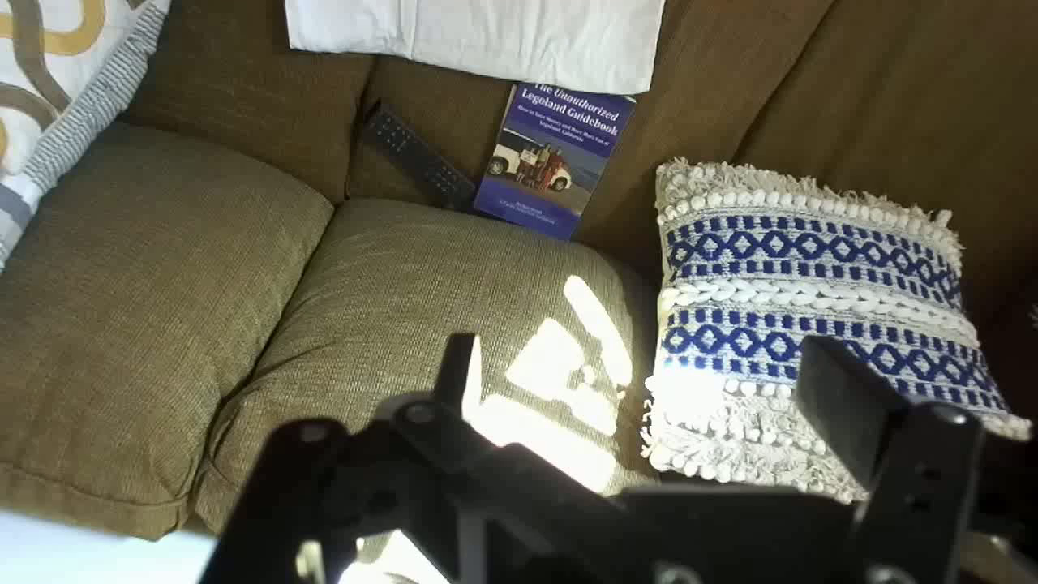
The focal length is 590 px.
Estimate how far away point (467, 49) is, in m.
0.773
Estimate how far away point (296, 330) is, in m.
0.711
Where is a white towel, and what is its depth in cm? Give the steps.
Location: (568, 43)
Edges: (293, 47), (655, 47)
Size in the image = 655 - 293 = 362 px
Actual size ~ 47.5 cm
Distance = focal length * actual size / size in the image = 590 * 47.5 / 362 = 77.4 cm
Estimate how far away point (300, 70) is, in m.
0.815
